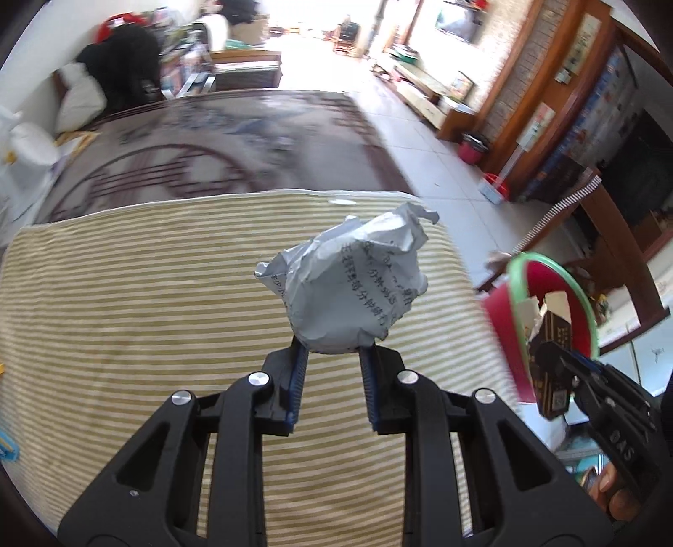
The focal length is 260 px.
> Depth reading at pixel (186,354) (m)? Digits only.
0.203
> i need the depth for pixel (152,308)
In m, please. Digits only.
0.216
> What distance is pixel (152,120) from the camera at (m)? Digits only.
0.392
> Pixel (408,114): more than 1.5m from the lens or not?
yep
